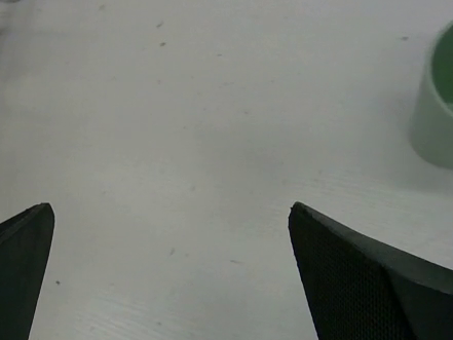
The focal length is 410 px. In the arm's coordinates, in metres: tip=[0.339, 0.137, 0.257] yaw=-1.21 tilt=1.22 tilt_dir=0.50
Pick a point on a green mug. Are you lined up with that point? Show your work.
Green mug: pixel (450, 137)
Going straight down, the gripper lands at: (266, 253)
Offset right in the image ≈ 0.135 m
Offset up in the image ≈ 0.062 m
Image right, in the arm's axes = (cos(yaw), sin(yaw)) = (cos(-1.21), sin(-1.21)) = (0.353, -0.936)
Image up, in the arm's axes = (-sin(yaw), cos(yaw)) = (0.936, 0.353)
Move = offset right × image right + offset up × image up = 0.135 × (0.353, -0.936) + 0.062 × (0.936, 0.353) = (0.106, -0.104) m
Target = tip + move = (0.339, 0.137) + (0.106, -0.104) = (0.445, 0.033) m
Distance to move = √(0.106² + (-0.104)²) = 0.148 m
Lined up (within 0.02 m)? 0.148 ≥ 0.02, so no
